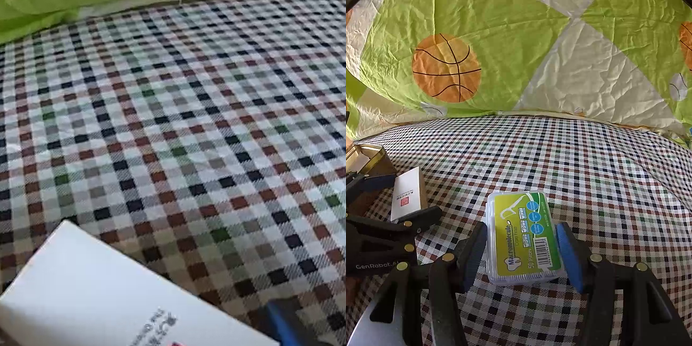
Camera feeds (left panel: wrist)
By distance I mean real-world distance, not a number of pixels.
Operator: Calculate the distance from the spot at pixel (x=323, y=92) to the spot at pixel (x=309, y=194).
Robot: 3.3 in
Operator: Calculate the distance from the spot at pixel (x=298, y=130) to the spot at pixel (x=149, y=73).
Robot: 3.6 in
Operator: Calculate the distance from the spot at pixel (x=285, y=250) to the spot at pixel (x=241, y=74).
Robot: 4.6 in
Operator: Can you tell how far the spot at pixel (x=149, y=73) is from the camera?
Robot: 8.7 in
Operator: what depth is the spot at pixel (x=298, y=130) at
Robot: 7.4 in
